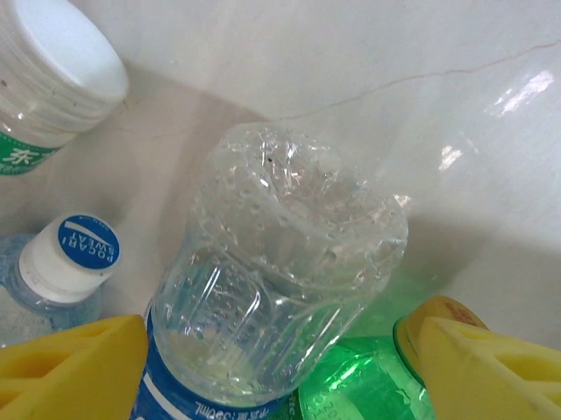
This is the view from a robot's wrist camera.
Can you tell me which is farther away, the blue label at <88, 241> or the green label at <20, 157>? Tell me briefly.
=> That's the blue label.
